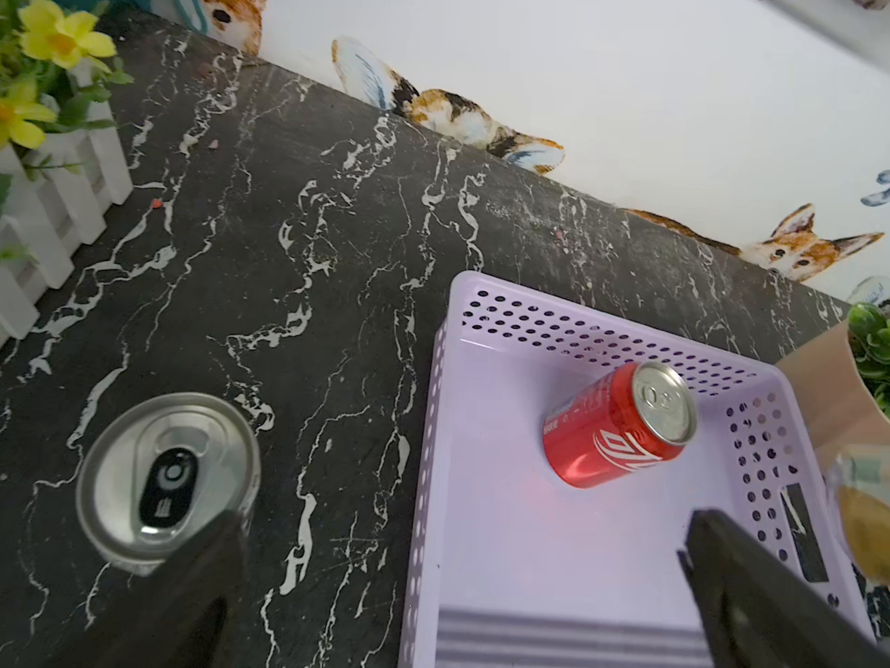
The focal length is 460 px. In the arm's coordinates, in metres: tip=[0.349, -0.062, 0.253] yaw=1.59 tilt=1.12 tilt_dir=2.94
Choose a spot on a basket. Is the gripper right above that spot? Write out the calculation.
Basket: pixel (549, 602)
Where the gripper would land: (313, 588)
Offset right in the picture ≈ 0.165 m
Offset up in the picture ≈ -0.007 m
Picture right, in the arm's axes = (cos(yaw), sin(yaw)) = (cos(1.59), sin(1.59)) = (-0.019, 1.000)
Picture up, in the arm's axes = (-sin(yaw), cos(yaw)) = (-1.000, -0.019)
Move = offset right × picture right + offset up × picture up = 0.165 × (-0.019, 1.000) + (-0.007) × (-1.000, -0.019) = (0.004, 0.165) m
Target = tip + move = (0.349, -0.062) + (0.004, 0.165) = (0.353, 0.103) m
Distance to move = √(0.004² + 0.165²) = 0.165 m
Lined up (within 0.02 m)? 0.165 ≥ 0.02, so no
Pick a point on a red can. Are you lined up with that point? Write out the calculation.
Red can: pixel (626, 425)
Where the gripper would land: (313, 588)
Offset right in the picture ≈ 0.174 m
Offset up in the picture ≈ 0.084 m
Picture right, in the arm's axes = (cos(yaw), sin(yaw)) = (cos(1.59), sin(1.59)) = (-0.019, 1.000)
Picture up, in the arm's axes = (-sin(yaw), cos(yaw)) = (-1.000, -0.019)
Move = offset right × picture right + offset up × picture up = 0.174 × (-0.019, 1.000) + 0.084 × (-1.000, -0.019) = (-0.087, 0.172) m
Target = tip + move = (0.349, -0.062) + (-0.087, 0.172) = (0.262, 0.110) m
Distance to move = √((-0.087)² + 0.172²) = 0.193 m
Lined up (within 0.02 m)? 0.193 ≥ 0.02, so no
